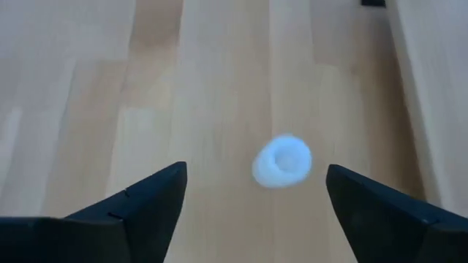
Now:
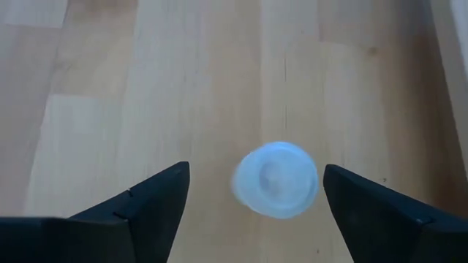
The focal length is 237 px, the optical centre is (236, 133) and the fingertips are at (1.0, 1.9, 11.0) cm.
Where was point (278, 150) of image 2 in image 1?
[285, 144]
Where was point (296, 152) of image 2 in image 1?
[296, 144]
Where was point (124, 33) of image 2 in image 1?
[171, 61]
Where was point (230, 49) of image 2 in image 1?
[247, 70]
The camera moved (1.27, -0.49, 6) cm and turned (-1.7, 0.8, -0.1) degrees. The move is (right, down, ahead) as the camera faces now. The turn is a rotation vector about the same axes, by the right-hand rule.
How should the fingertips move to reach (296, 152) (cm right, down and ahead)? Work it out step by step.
Match in image 1: (296, 144)
Lens distortion: small
Corrected for the turn = (296, 144) rotated by (1.7, -0.8, 0.1) degrees = (292, 137)
Shift in y = 137 - 152 = -15 px
Pixels from centre = 137 - 133 = 4 px
Depth = (focal length * move down - pixels from centre * move ahead) / shift = (237 * (-0.49) - 4 * 6) / (-15) = (-116.13 - 24) / (-15) = -140.13 / (-15) = 9.3 cm
Right of the camera = (x - centre x) * depth / focal length = (296 - 236) * 9.3 / 237 = 2.4 cm
Down from the camera = (y - centre y) * depth / focal length = (152 - 133) * 9.3 / 237 = 0.7 cm
Offset = (right, down, depth) - fingertips = (2.4, 0.7, 9.3) - (1.0, 1.9, 11.0) = (1.4, -1.2, -1.7) cm
Would the fingertips close on that exact spot? maybe
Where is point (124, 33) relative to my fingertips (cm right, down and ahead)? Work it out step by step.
Match in image 1: (171, 61)
Lens distortion: small
Corrected for the turn = (171, 61) rotated by (1.7, -0.8, 0.1) degrees = (167, 53)
Shift in x = 167 - 124 = 43 px
Pixels from centre = 167 - 236 = -69 px
Depth = (focal length * move right - pixels from centre * move ahead) / shift = (237 * 1.27 - (-69) * 6) / 43 = (300.99 - (-414)) / 43 = 714.99 / 43 = 16.6 cm
Right of the camera = (x - centre x) * depth / focal length = (124 - 236) * 16.6 / 237 = -7.8 cm
Down from the camera = (y - centre y) * depth / focal length = (33 - 133) * 16.6 / 237 = -7.0 cm
Offset = (right, down, depth) - fingertips = (-7.8, -7.0, 16.6) - (1.0, 1.9, 11.0) = (-8.8, -8.9, 5.6) cm
Would the fingertips close on that exact spot? no
